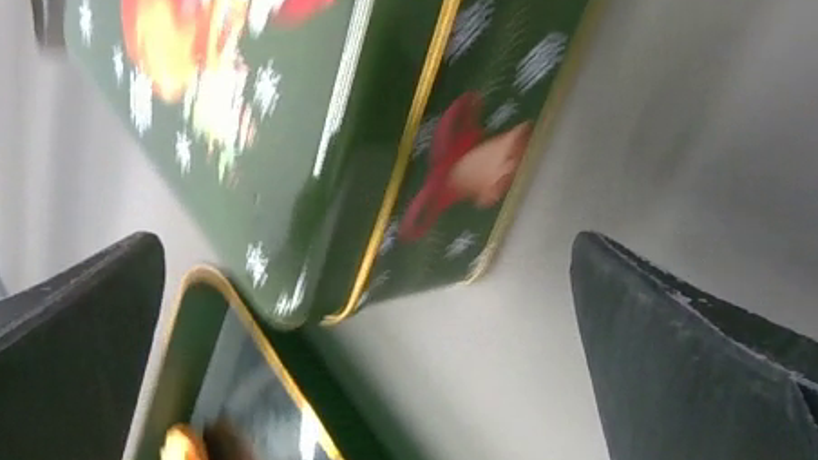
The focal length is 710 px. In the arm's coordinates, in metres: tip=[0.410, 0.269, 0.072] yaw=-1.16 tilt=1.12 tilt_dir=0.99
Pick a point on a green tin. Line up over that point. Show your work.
Green tin: pixel (333, 69)
Where the gripper would land: (395, 245)
Error right in the picture ≈ 0.005 m (as if seen from straight overhead; perspective puts the point's pixel left of the landing spot)
Error up in the picture ≈ 0.036 m
Picture right, in the arm's axes = (cos(yaw), sin(yaw)) = (cos(-1.16), sin(-1.16)) = (0.399, -0.917)
Picture up, in the arm's axes = (-sin(yaw), cos(yaw)) = (0.917, 0.399)
Move = error right × picture right + error up × picture up = 0.005 × (0.399, -0.917) + 0.036 × (0.917, 0.399) = (0.035, 0.010) m
Goal = tip + move = (0.410, 0.269) + (0.035, 0.010) = (0.445, 0.279) m
Length of the move = √(0.035² + 0.010²) = 0.036 m
Lined up before moving (within 0.02 m)? 0.036 ≥ 0.02, so no
